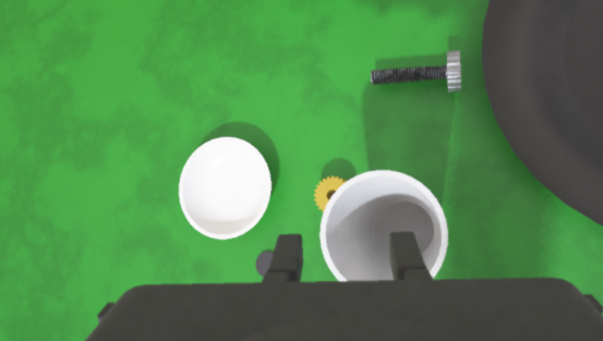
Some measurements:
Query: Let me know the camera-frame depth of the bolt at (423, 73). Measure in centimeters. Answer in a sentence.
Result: The camera sees the bolt at (423, 73) at a depth of 32.2cm.
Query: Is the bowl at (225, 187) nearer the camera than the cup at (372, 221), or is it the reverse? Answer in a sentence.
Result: Between the cup at (372, 221) and the bowl at (225, 187), the nearer to the camera turns out to be the cup.
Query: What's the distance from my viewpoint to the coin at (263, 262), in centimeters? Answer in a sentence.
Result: In camera coordinates, the coin at (263, 262) has a depth of 36.6cm.
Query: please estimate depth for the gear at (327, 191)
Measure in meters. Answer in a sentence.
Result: From where the picture was taken, the gear at (327, 191) is about 0.336m away.
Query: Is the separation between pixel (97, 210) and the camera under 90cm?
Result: yes
